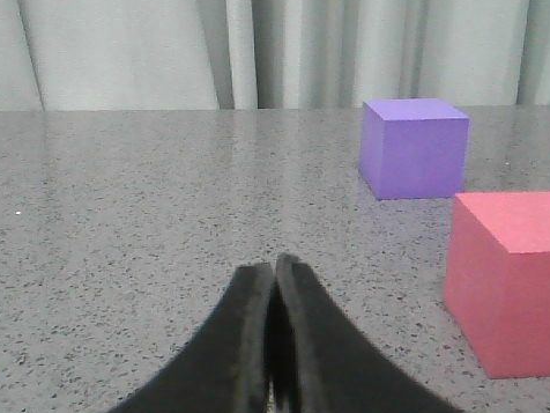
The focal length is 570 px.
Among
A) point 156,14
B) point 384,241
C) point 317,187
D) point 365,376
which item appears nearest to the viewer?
point 365,376

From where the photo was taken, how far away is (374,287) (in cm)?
30.5

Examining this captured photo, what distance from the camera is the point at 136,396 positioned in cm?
7.2

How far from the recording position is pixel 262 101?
2.232ft

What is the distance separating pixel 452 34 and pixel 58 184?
18.36 inches

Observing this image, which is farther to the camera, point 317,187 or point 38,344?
point 317,187

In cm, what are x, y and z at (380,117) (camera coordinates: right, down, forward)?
(7.4, -6.3, 39.6)

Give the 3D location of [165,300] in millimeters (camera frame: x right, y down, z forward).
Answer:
(-56, 48, 293)

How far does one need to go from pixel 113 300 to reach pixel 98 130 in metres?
0.32

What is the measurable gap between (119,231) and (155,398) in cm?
30.5

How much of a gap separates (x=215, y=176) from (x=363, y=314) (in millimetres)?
208

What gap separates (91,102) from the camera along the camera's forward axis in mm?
646

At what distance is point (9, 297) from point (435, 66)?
1.787 ft

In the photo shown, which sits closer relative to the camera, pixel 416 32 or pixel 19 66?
pixel 19 66

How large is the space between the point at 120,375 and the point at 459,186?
0.897ft

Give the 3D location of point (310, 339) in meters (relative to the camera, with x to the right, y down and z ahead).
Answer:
(0.005, 0.020, 0.086)

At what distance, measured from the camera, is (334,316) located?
9.6cm

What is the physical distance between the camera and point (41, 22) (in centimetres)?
60.9

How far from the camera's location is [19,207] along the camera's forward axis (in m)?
0.40

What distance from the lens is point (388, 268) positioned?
322 mm

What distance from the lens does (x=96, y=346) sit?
26.0cm

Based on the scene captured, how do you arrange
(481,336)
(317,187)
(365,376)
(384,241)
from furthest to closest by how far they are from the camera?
(317,187) → (384,241) → (481,336) → (365,376)

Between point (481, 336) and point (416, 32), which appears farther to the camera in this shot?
point (416, 32)
